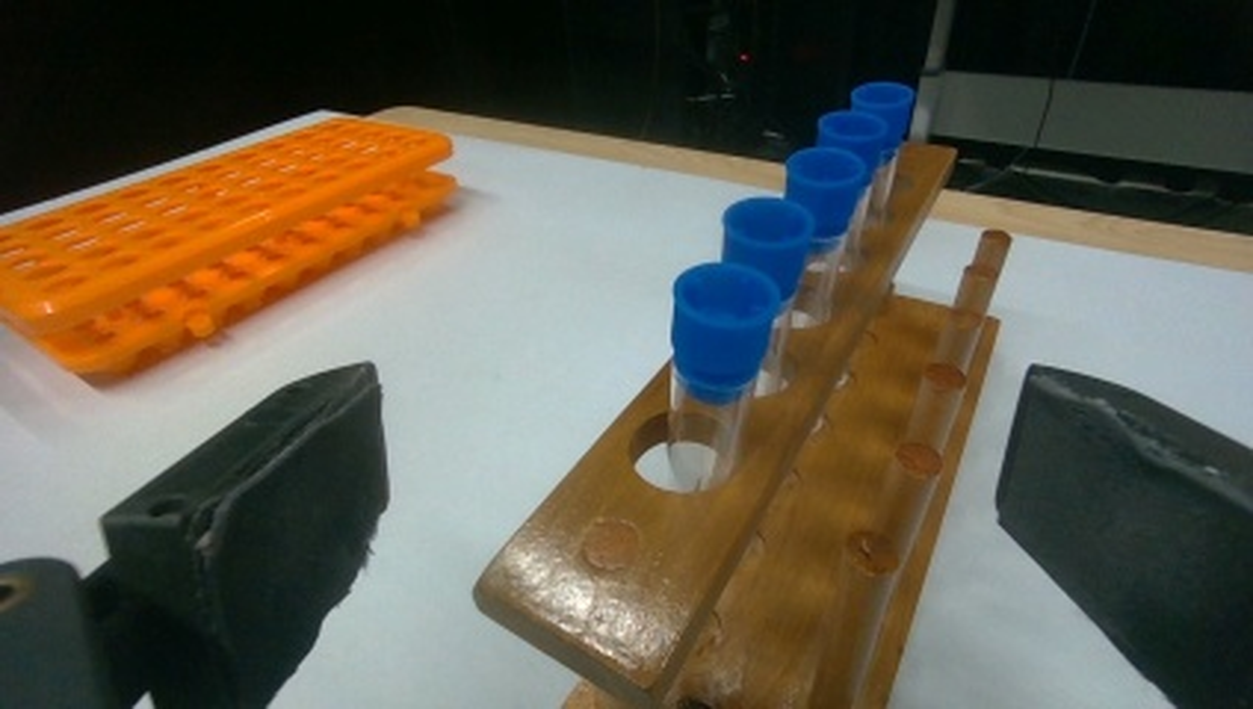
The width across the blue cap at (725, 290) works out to 14 millimeters.
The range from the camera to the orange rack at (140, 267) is 294 millimeters.
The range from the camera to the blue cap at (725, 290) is 99 millimeters.
